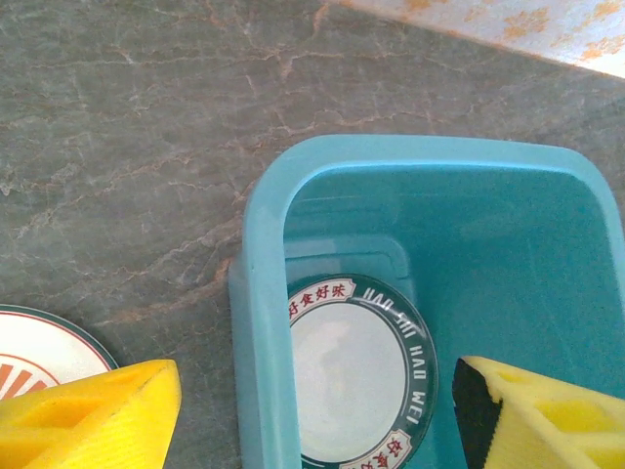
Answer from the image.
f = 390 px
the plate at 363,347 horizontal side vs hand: right
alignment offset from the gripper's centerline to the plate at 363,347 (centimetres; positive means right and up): (5, -16)
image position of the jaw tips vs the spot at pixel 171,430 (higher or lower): higher
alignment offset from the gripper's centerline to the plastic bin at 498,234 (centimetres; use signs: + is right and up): (14, -5)
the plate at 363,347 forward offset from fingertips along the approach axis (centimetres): 19
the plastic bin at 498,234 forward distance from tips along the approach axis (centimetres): 19
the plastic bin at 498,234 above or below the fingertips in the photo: above
